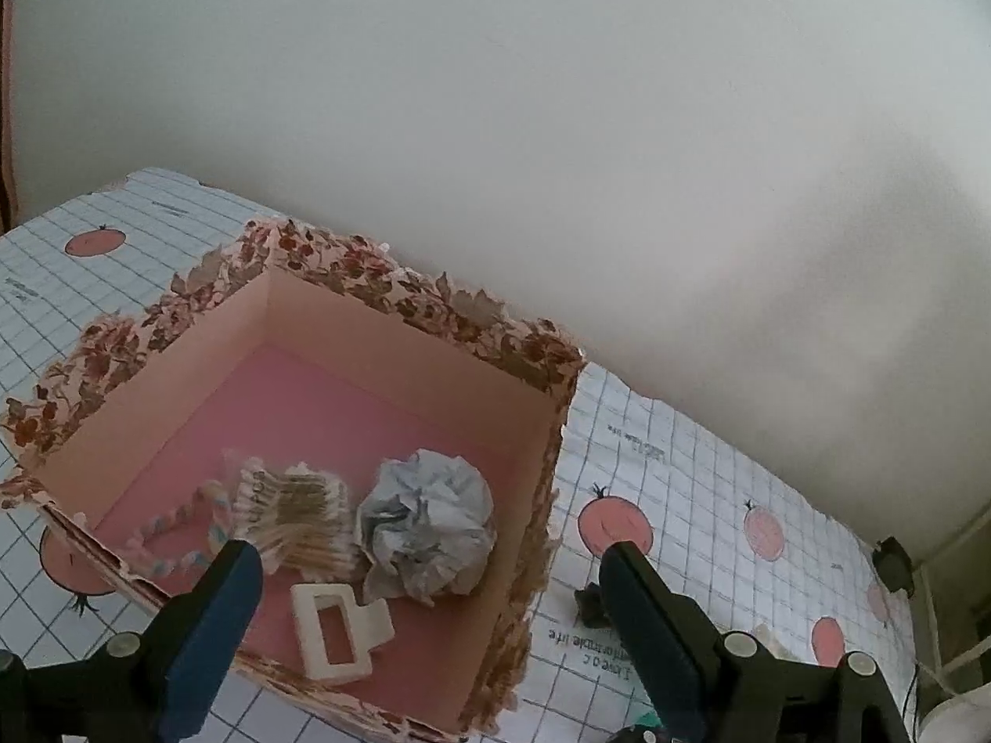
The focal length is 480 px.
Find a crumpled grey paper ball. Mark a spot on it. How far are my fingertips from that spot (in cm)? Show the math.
Where the fingertips would meet: at (426, 542), depth ≈ 13.1 cm
Crumpled grey paper ball: at (425, 519), depth ≈ 24.0 cm
Ahead = object depth - fingertip depth = 24.0 - 13.1 = 10.9 cm
Right of the fingertips ≈ -0.1 cm
Down from the fingertips ≈ 1.7 cm
Distance = √(ahead² + right² + down²) = √(10.9² + (-0.1)² + 1.7²) = 11.0 cm
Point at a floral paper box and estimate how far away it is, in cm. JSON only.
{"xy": [530, 348], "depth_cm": 29.5}
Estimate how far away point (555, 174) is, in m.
0.44
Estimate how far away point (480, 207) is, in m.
0.49
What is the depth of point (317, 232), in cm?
29.3
